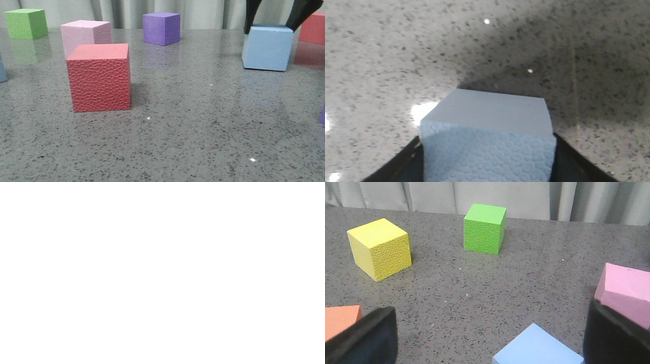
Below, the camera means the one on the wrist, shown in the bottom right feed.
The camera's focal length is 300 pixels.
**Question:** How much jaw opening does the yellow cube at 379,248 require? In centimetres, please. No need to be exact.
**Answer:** around 9 cm

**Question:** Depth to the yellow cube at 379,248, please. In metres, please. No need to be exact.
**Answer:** around 0.41 m

